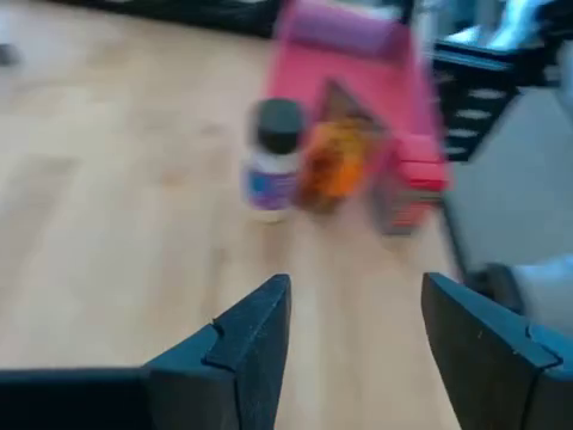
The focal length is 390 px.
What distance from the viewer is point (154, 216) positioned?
0.362 m

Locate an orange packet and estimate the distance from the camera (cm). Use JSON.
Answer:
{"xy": [338, 164], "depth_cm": 33.8}

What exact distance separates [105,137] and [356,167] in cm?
26.3

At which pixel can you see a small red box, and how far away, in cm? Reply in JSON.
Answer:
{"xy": [417, 179], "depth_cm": 32.5}

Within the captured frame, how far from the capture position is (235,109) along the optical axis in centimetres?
47.4

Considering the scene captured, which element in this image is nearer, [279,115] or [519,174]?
[279,115]

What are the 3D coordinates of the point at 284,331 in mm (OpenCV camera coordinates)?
(0, 28, 94)

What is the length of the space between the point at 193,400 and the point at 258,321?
30mm

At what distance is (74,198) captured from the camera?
36.2 centimetres

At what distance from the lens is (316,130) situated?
35.5 cm

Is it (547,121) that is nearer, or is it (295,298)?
(295,298)

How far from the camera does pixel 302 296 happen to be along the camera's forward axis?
1.093 feet

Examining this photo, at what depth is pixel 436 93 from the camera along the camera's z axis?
2.056 ft

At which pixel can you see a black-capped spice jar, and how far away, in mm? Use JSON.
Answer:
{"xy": [273, 157], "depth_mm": 306}

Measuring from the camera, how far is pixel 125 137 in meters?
0.418

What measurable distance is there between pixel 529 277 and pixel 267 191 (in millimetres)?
625

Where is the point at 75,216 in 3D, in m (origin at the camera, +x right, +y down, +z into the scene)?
(-0.183, 0.002, 0.351)

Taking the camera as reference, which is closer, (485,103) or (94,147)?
(94,147)

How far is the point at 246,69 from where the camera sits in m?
0.527

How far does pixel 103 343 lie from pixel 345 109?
0.259m
